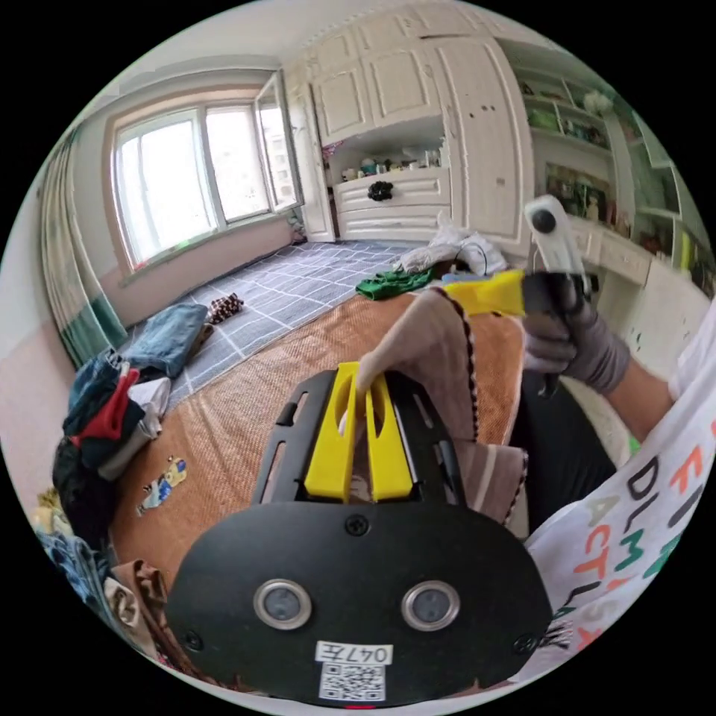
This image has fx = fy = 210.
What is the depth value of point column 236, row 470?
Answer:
About 0.45 m from the camera.
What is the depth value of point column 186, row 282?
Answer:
About 2.02 m from the camera.
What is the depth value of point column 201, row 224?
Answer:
About 2.12 m from the camera.
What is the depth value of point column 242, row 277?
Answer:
About 2.19 m from the camera.
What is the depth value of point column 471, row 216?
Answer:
About 1.45 m from the camera.
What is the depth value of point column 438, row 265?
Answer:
About 1.35 m from the camera.
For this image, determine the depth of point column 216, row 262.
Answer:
That's 2.25 m.
